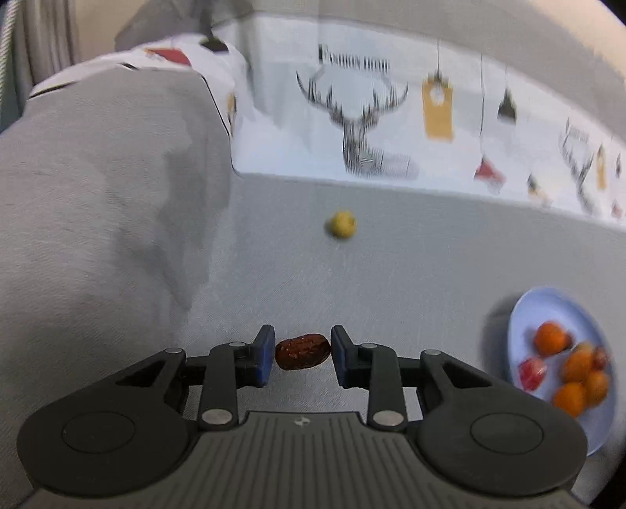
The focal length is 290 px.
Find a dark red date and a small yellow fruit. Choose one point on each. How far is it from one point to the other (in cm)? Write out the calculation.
Dark red date: at (303, 351), depth: about 13.8 cm
Small yellow fruit: at (342, 224), depth: about 29.3 cm
Difference across the image: about 9.1 cm
Depth difference = 29.3 - 13.8 = 15.5 cm
Straight-line distance = sqrt(difference across the image^2 + depth difference^2) = sqrt(9.1^2 + 15.5^2) = 18.0 cm
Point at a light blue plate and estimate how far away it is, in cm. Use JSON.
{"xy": [527, 313], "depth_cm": 24.2}
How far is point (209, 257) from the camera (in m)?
0.262
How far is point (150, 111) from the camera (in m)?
0.163
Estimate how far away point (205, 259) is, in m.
0.252
